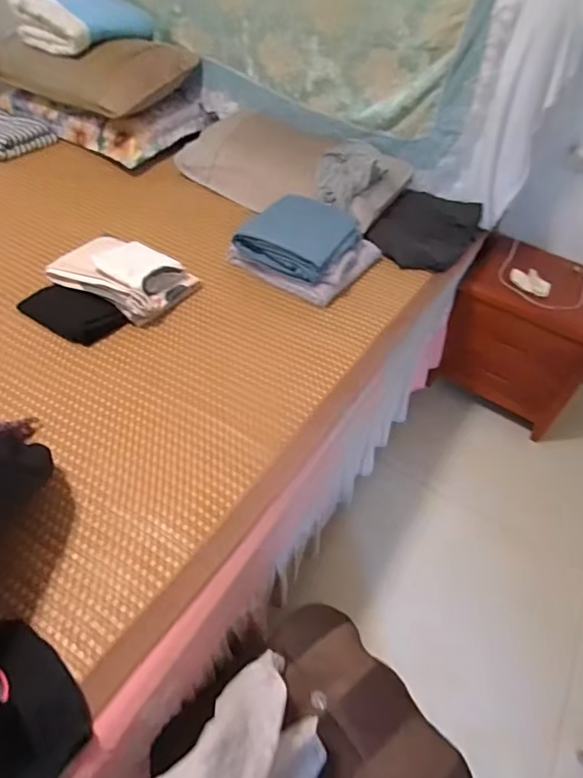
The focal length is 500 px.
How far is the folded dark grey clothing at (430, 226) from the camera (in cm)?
148.2
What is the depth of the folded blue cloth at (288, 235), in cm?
130.2
